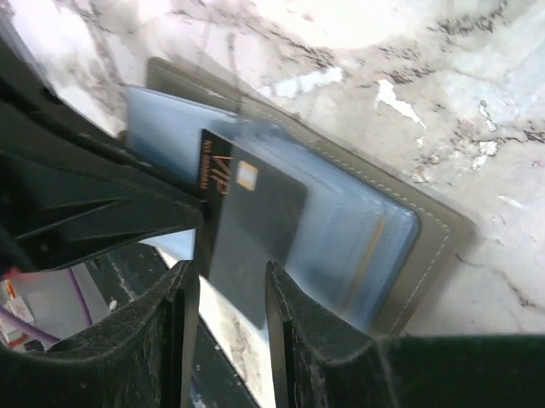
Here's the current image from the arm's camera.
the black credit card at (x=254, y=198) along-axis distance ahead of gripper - 27 millimeters
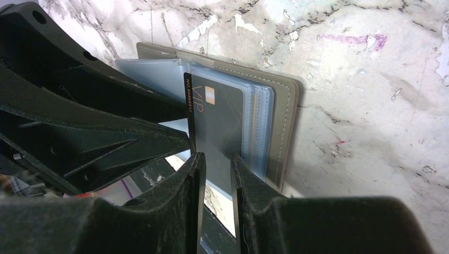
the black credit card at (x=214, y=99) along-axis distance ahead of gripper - 26 millimeters
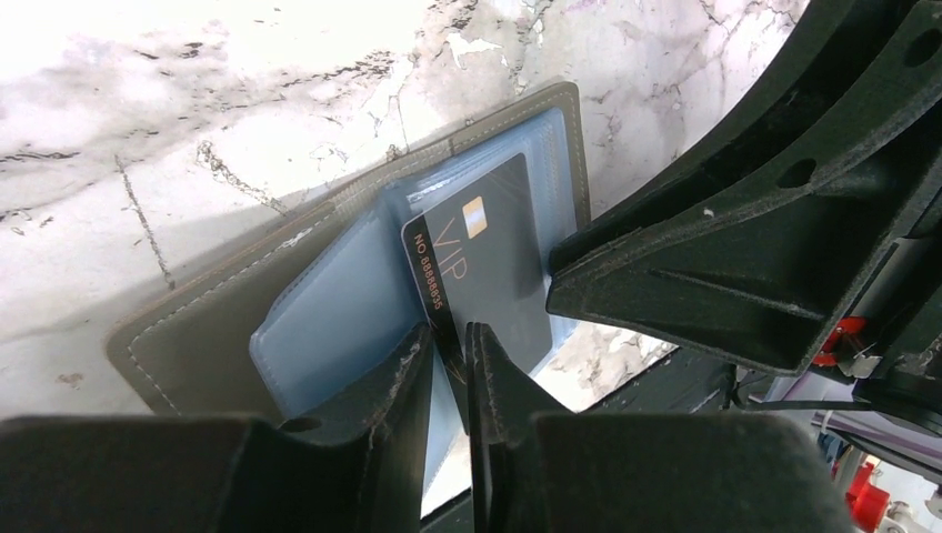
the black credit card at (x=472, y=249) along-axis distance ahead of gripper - 22 millimeters
